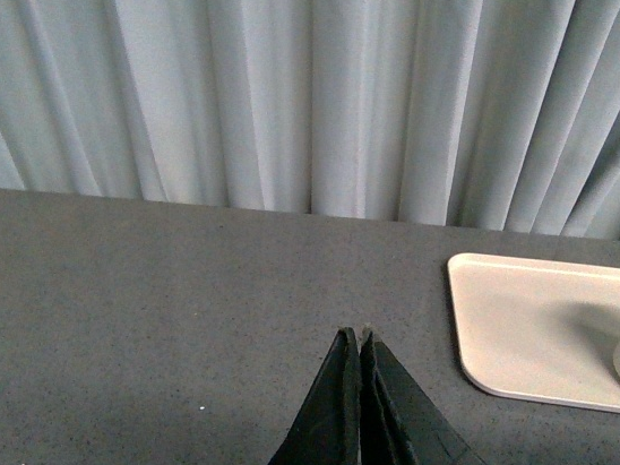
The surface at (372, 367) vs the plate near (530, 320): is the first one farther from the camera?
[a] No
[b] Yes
a

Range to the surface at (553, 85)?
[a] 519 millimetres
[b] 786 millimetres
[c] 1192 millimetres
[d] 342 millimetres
a

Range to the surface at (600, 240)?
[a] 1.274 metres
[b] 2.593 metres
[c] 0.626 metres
c

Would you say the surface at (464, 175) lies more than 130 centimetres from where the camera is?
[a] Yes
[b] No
b

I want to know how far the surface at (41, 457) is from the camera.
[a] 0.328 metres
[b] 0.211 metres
a

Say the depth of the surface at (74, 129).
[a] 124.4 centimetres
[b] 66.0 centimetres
b

